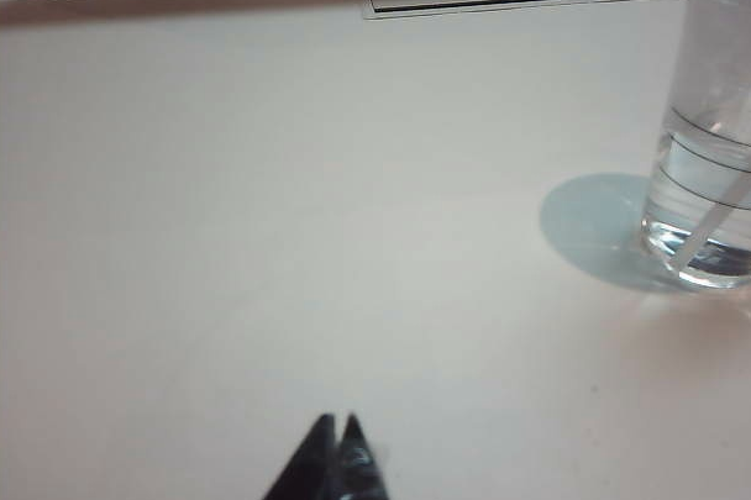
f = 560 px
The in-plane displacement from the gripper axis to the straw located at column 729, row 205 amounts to 16.0 cm right and 4.2 cm down.
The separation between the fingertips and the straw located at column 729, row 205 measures 23.2 cm.
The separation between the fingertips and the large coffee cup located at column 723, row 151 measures 21.9 cm.
